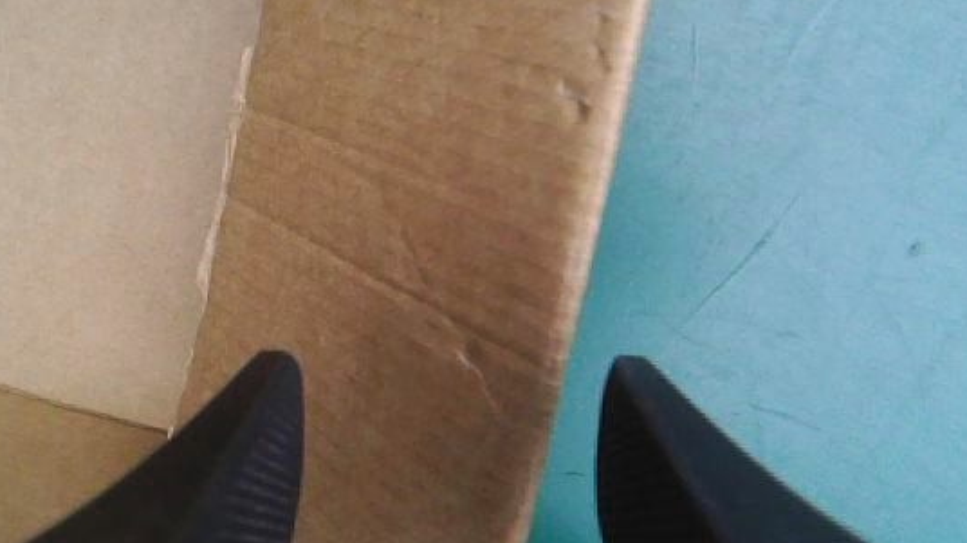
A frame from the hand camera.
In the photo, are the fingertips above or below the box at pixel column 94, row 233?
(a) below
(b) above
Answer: a
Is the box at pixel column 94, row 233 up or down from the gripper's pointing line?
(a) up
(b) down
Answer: b
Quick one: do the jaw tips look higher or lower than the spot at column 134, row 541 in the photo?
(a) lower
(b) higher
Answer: b
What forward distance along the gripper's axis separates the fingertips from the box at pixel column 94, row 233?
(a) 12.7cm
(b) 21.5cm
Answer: a
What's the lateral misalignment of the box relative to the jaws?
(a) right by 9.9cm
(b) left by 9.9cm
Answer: b
